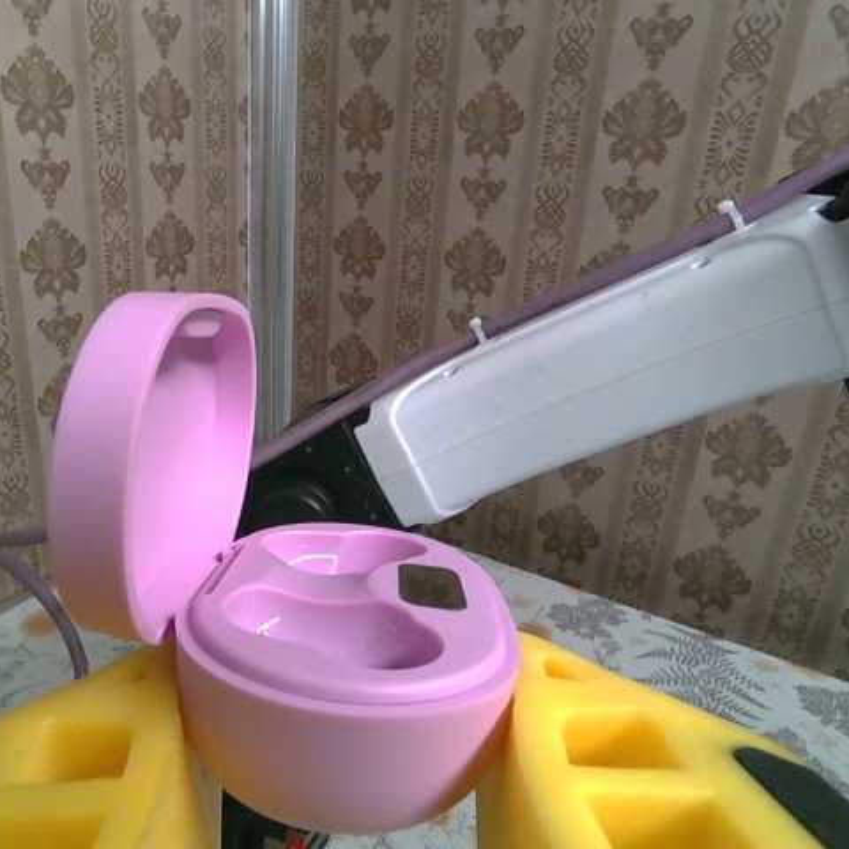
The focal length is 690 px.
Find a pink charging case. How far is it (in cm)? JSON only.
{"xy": [299, 708], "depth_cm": 6.6}
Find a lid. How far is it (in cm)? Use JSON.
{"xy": [154, 432], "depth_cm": 9.1}
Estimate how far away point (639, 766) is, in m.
0.072
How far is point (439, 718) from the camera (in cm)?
6.7
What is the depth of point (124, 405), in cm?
6.8
